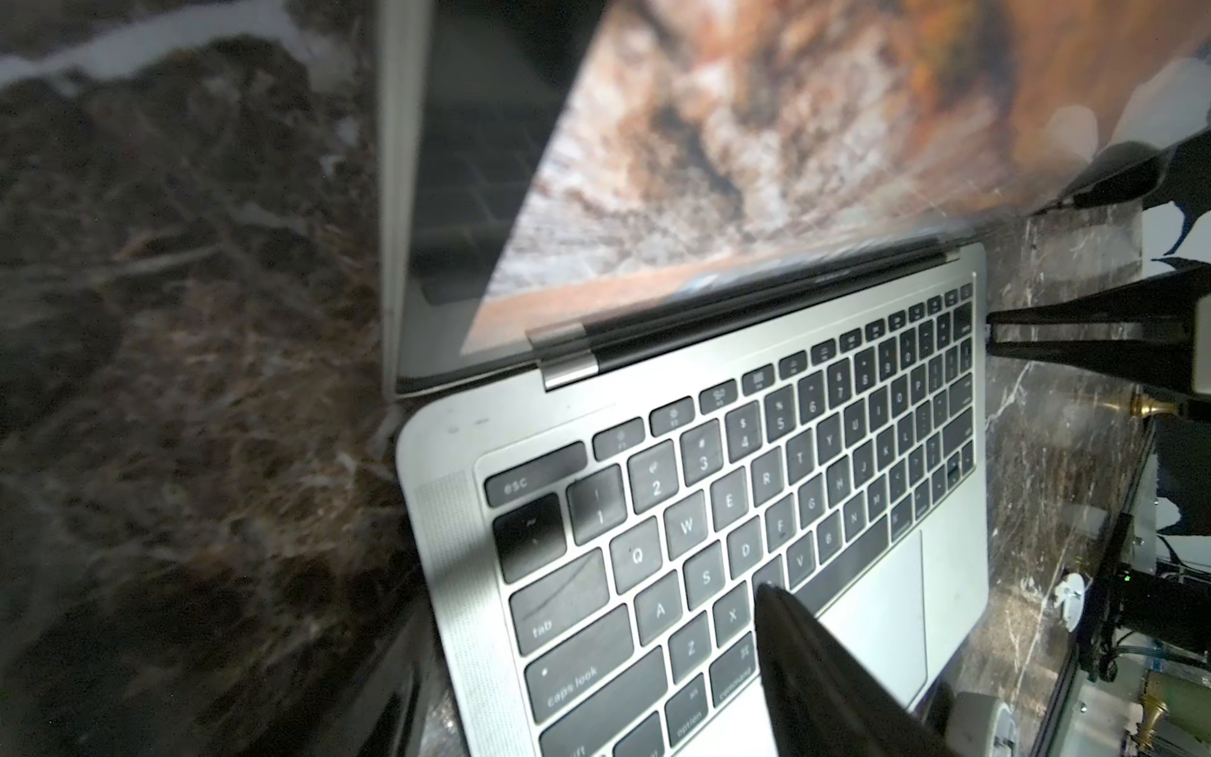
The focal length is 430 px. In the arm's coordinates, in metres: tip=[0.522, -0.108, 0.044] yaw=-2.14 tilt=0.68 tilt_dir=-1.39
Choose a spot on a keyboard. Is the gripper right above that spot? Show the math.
Keyboard: at (754, 498)
Going straight down, the gripper lands at: (567, 580)
Offset right in the image ≈ 0.072 m
Offset up in the image ≈ 0.007 m
Image right, in the arm's axes = (cos(yaw), sin(yaw)) = (cos(-2.14), sin(-2.14)) = (-0.539, -0.842)
Image up, in the arm's axes = (-sin(yaw), cos(yaw)) = (0.842, -0.539)
Move = offset right × image right + offset up × image up = 0.072 × (-0.539, -0.842) + 0.007 × (0.842, -0.539) = (-0.033, -0.064) m
Target = tip + move = (0.522, -0.108) + (-0.033, -0.064) = (0.489, -0.172) m
Length of the move = √((-0.033)² + (-0.064)²) = 0.072 m
Lined up (within 0.02 m)? 0.072 ≥ 0.02, so no
